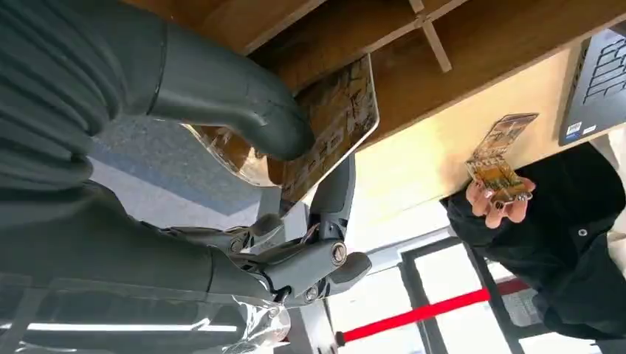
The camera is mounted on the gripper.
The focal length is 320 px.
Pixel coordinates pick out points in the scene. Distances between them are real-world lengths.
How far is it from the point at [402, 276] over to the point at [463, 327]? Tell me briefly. Around 0.73 m.
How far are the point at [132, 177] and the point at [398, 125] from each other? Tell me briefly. Roughly 1.71 m in a straight line.
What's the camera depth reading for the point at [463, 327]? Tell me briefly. Estimated at 3.04 m.
